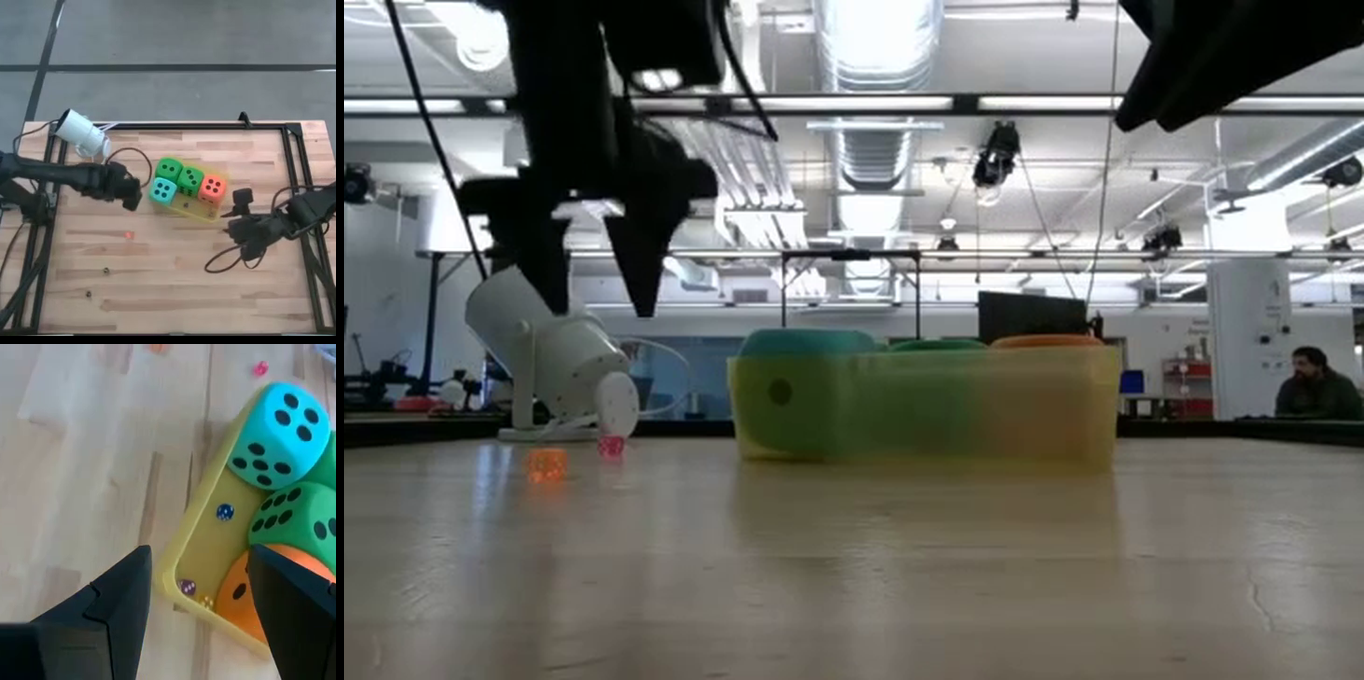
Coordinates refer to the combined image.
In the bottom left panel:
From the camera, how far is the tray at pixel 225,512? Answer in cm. about 32.8 centimeters
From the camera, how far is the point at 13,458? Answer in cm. about 26.4 centimeters
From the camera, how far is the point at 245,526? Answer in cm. about 33.6 centimeters
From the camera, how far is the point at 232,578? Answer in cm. about 29.0 centimeters
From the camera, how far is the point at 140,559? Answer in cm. about 9.4 centimeters
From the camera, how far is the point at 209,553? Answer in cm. about 31.1 centimeters
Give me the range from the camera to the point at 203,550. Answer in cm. about 30.9 centimeters
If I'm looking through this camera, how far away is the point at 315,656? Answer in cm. about 6.5 centimeters
